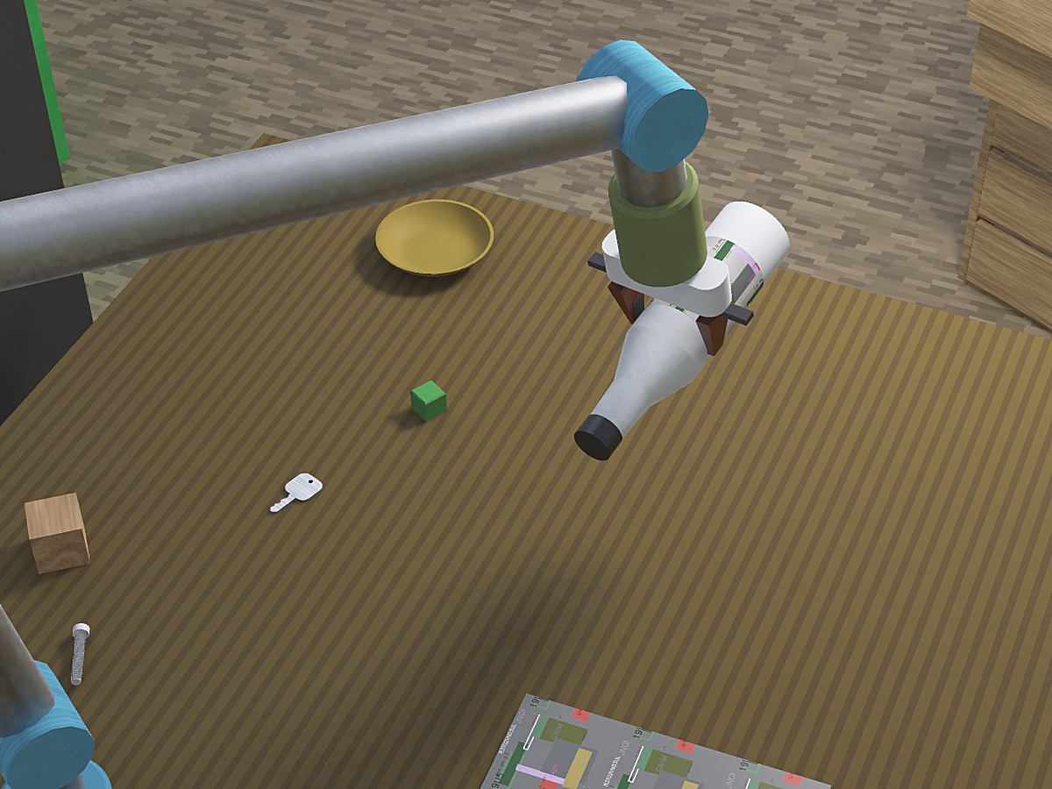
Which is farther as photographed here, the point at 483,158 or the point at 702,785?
the point at 702,785

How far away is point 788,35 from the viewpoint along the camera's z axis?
360.7 centimetres

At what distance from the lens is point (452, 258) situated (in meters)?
1.829

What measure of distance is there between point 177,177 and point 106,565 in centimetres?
54.8

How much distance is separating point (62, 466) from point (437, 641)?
0.370 m

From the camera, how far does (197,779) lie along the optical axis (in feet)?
4.639

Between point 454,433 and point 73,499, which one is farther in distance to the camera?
point 454,433

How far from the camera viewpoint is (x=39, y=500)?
5.120 feet

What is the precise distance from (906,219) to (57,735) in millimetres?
2204

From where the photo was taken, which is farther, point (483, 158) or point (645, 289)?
point (645, 289)

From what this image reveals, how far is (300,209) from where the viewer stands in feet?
3.730

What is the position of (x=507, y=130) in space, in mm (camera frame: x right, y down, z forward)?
(-11, -161, 1201)

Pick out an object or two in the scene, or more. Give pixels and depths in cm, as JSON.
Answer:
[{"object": "cube", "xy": [428, 401], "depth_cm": 166.5}, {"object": "bolt", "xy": [78, 657], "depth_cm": 148.4}]

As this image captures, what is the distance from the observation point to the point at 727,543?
1573 millimetres

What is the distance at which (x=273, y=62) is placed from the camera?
3.562 metres

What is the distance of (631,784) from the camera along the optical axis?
139.4cm

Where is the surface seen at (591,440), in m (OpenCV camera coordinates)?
(0.046, 0.032, 1.392)

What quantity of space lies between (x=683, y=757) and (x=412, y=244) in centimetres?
62.9
